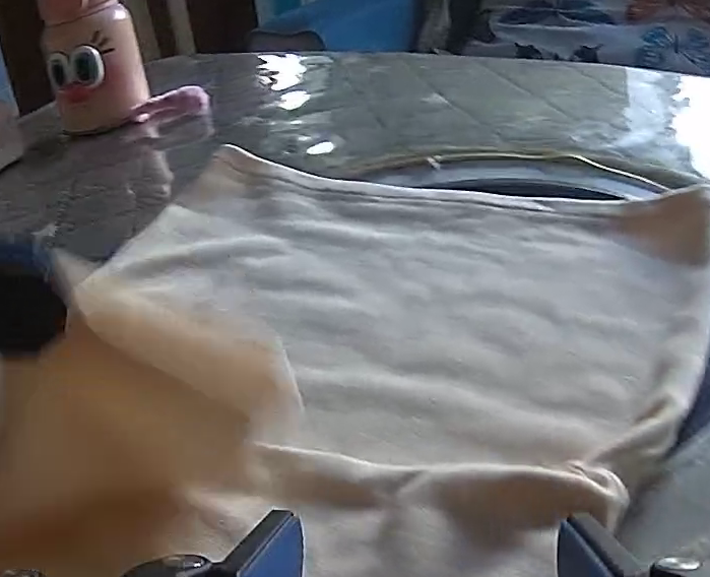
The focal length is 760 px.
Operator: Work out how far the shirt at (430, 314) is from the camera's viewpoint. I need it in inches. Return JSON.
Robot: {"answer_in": 11.9}
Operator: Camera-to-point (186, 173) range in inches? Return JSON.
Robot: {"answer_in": 19.0}
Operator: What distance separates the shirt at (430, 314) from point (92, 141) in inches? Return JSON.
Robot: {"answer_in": 15.9}
